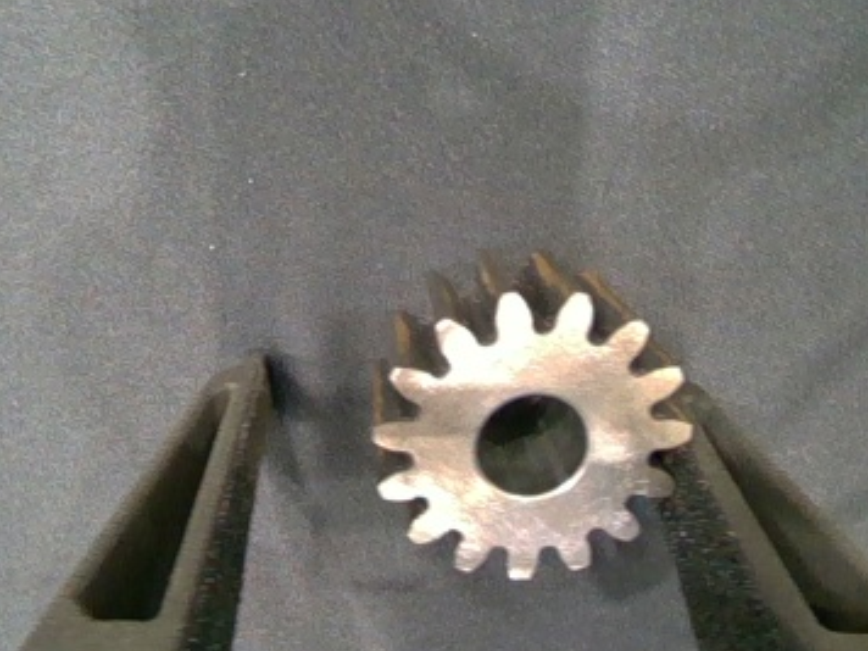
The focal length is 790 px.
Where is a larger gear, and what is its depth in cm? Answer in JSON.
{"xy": [547, 369], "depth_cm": 10.3}
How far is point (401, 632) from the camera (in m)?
0.150
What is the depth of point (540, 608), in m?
0.148
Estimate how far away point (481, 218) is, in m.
0.117
